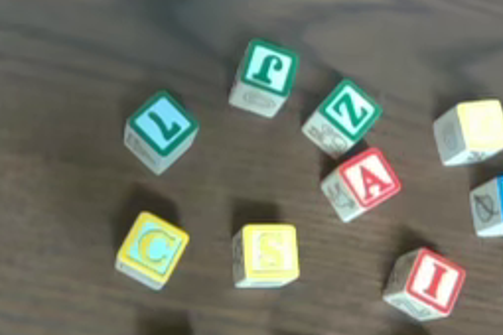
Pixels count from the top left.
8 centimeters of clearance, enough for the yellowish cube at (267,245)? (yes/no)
Yes.
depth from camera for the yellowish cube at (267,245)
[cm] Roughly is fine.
35
